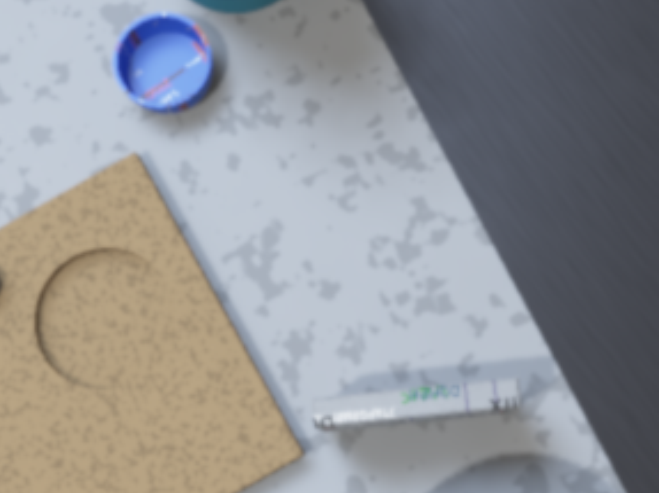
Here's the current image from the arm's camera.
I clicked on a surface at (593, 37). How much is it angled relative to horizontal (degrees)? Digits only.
0
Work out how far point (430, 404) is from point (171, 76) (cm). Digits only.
14.5
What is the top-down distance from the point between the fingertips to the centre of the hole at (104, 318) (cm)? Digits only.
11.6
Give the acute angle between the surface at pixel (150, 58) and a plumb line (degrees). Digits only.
89
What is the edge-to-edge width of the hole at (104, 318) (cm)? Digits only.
4.6
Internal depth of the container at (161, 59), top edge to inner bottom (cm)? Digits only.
1.2
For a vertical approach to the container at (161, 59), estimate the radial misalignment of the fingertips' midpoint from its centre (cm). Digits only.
16.9
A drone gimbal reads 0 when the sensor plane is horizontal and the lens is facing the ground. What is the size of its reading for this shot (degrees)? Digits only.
11
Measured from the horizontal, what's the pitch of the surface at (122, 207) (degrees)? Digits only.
0
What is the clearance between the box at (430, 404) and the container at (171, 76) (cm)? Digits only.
10.6
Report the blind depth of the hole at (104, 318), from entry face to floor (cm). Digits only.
0.5
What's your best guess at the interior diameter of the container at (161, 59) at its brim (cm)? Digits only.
3.0
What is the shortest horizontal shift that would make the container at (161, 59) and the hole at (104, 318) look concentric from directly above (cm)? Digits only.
8.6
